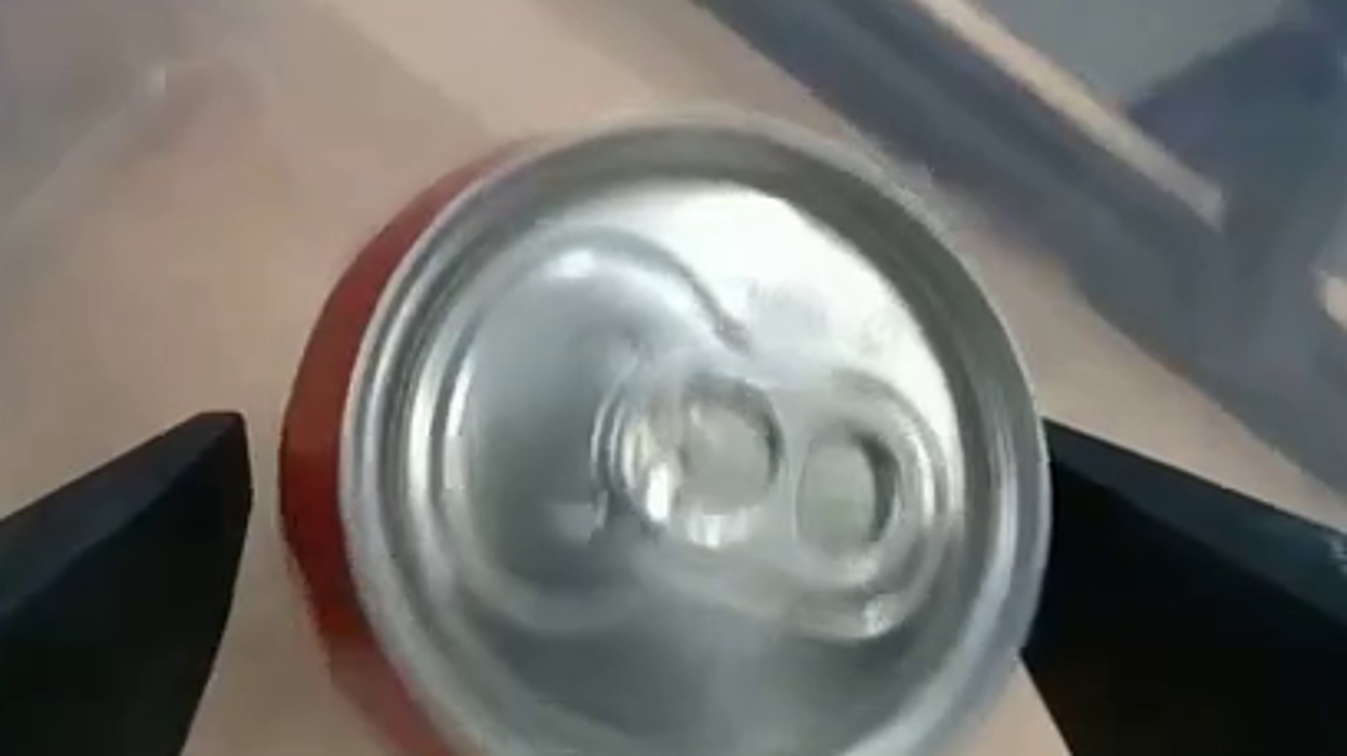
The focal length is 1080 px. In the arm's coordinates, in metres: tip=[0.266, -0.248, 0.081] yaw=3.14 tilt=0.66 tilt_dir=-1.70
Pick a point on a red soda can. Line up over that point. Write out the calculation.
Red soda can: at (685, 473)
Where the gripper would land: (630, 471)
Error right in the picture ~ -0.002 m
Error up in the picture ~ -0.004 m
Picture right, in the arm's axes = (cos(yaw), sin(yaw)) = (cos(3.14), sin(3.14)) = (-1.000, 0.002)
Picture up, in the arm's axes = (-sin(yaw), cos(yaw)) = (-0.002, -1.000)
Move = error right * picture right + error up * picture up = -0.002 * (-1.000, 0.002) + (-0.004) * (-0.002, -1.000) = (0.002, 0.004) m
Target = tip + move = (0.266, -0.248) + (0.002, 0.004) = (0.268, -0.244) m
Distance to move = sqrt(0.002**2 + 0.004**2) = 0.004 m
Lined up before the move (within 0.02 m)? 0.004 < 0.02, so yes
